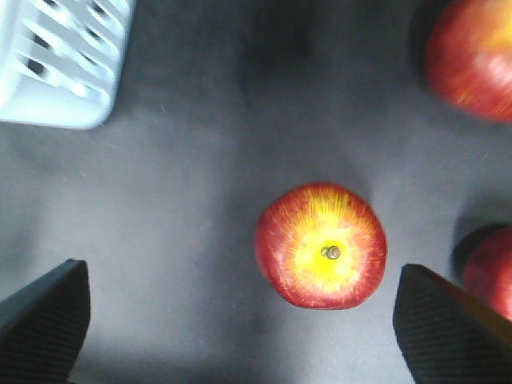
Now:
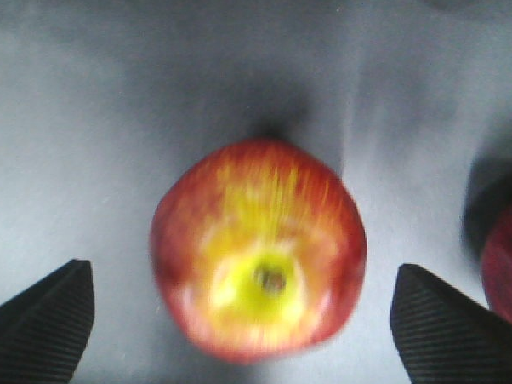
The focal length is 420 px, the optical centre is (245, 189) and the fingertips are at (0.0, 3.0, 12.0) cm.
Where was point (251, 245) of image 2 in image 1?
[322, 230]
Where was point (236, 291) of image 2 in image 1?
[311, 256]
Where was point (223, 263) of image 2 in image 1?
[305, 238]
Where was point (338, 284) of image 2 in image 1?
[371, 260]
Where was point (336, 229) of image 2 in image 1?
[370, 227]
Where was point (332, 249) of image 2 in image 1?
[368, 238]
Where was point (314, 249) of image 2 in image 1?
[357, 236]
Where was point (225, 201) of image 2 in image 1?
[309, 205]
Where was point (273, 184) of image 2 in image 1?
[335, 199]
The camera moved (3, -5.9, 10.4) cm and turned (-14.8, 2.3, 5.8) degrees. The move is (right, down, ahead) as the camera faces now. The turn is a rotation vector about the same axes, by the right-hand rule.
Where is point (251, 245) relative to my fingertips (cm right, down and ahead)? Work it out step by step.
Same point in image 1: (322, 230)
Lens distortion: small
Corrected for the turn = (322, 230) rotated by (14.8, -2.3, -5.8) degrees = (304, 114)
Disparity in y = 114 - 245 = -131 px
Pixels from centre = 114 - 189 = -75 px
Depth = (focal length · move down - pixels from centre · move ahead) / disparity = (420 · (-5.9) - (-75) · 10.4) / (-131) = (-2478 - (-780)) / (-131) = -1698 / (-131) = 13.0 cm
Right of the camera = (x - centre x) · depth / focal length = (251 - 245) · 13.0 / 420 = 0.2 cm
Down from the camera = (y - centre y) · depth / focal length = (245 - 189) · 13.0 / 420 = 1.7 cm
Offset = (right, down, depth) - fingertips = (0.2, 1.7, 13.0) - (0.0, 3.0, 12.0) = (0.2, -1.3, 1.0) cm
Would closing now pinch that exact spot? maybe
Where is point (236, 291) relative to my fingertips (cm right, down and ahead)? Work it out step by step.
Same point in image 1: (311, 256)
Lens distortion: small
Corrected for the turn = (311, 256) rotated by (14.8, -2.3, -5.8) degrees = (294, 141)
Disparity in y = 141 - 291 = -150 px
Pixels from centre = 141 - 189 = -48 px
Depth = (focal length · move down - pixels from centre · move ahead) / disparity = (420 · (-5.9) - (-48) · 10.4) / (-150) = (-2478 - (-499.2)) / (-150) = -1978.8 / (-150) = 13.2 cm
Right of the camera = (x - centre x) · depth / focal length = (236 - 245) · 13.2 / 420 = -0.3 cm
Down from the camera = (y - centre y) · depth / focal length = (291 - 189) · 13.2 / 420 = 3.2 cm
Offset = (right, down, depth) - fingertips = (-0.3, 3.2, 13.2) - (0.0, 3.0, 12.0) = (-0.3, 0.2, 1.2) cm
Would closing now pinch that exact spot? maybe
